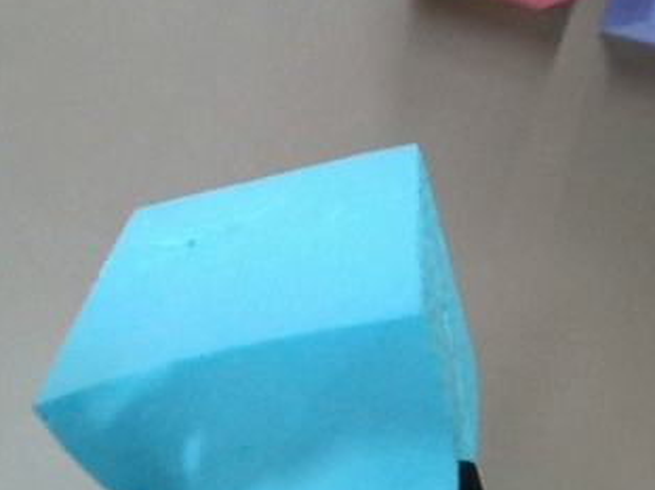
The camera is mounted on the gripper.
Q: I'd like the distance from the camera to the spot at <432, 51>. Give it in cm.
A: 33.7 cm
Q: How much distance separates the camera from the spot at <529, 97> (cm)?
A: 34.0 cm
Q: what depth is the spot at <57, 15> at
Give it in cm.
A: 33.4 cm
